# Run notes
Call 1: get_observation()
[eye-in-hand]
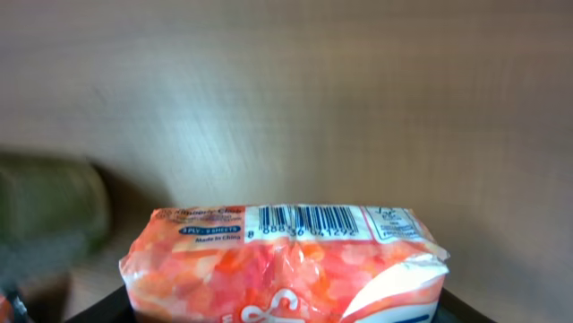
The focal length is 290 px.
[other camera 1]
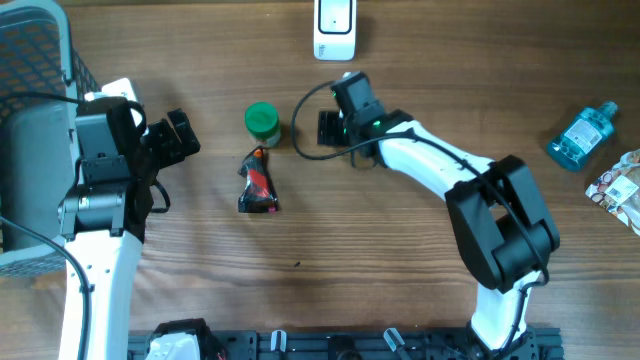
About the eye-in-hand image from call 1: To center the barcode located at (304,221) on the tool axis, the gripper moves 5mm to the right and 30mm up.
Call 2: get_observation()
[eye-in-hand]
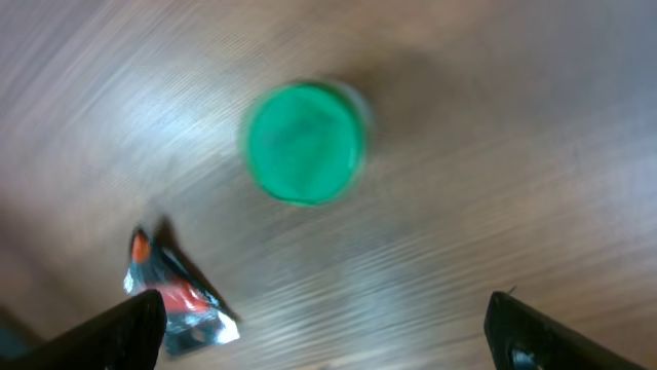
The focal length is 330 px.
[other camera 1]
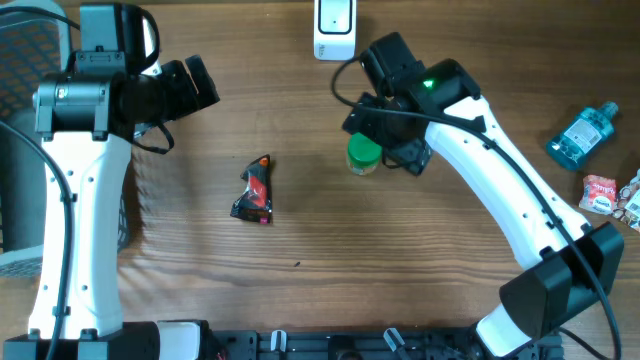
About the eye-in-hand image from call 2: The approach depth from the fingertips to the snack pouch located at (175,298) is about 169mm.
